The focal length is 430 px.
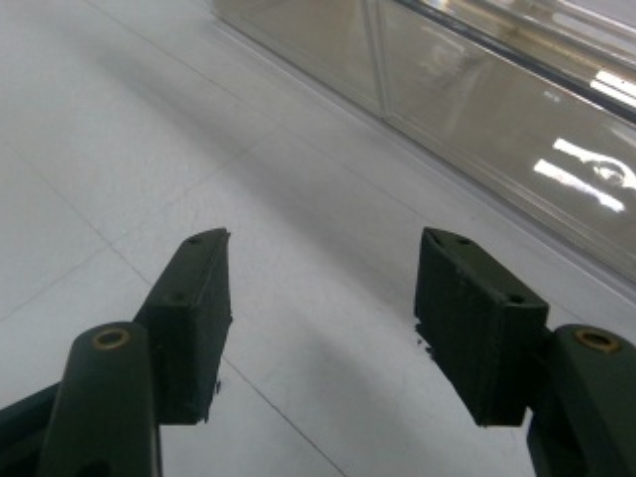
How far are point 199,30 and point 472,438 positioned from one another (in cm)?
24.0

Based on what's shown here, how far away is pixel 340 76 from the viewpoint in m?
0.21

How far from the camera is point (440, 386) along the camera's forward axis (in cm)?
14.5

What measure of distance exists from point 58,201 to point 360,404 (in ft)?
0.46

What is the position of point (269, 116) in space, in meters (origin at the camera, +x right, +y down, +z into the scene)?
(-0.024, -0.059, 0.208)

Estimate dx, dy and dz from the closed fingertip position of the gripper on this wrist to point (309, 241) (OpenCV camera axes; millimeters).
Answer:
(-4, -5, 58)

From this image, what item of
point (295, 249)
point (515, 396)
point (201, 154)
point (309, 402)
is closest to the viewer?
point (515, 396)

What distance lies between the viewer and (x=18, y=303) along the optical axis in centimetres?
14.3

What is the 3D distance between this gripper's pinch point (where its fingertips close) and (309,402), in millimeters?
52

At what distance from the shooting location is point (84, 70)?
0.705 feet

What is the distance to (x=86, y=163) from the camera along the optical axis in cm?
18.1

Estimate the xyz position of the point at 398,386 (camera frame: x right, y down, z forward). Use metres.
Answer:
(0.026, 0.048, 0.143)

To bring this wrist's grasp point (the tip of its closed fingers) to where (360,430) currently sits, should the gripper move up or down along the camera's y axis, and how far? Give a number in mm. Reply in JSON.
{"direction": "down", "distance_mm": 53}

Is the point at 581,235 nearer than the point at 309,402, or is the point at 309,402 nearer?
the point at 309,402

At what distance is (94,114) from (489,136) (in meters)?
0.18

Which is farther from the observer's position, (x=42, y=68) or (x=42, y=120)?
(x=42, y=68)

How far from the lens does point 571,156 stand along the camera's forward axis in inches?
7.60

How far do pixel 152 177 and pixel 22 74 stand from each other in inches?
4.09

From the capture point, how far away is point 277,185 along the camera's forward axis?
0.604 ft

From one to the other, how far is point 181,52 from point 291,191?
0.371 feet

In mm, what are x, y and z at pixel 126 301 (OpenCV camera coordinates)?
(-68, 22, 148)

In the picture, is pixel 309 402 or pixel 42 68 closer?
pixel 309 402

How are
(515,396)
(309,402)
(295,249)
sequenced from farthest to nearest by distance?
(295,249)
(309,402)
(515,396)

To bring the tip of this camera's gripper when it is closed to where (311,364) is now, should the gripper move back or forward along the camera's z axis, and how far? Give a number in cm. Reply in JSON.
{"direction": "forward", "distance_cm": 3.1}

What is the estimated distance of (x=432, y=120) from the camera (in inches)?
7.89

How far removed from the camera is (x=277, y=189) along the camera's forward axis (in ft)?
0.60

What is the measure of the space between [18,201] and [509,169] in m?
0.21
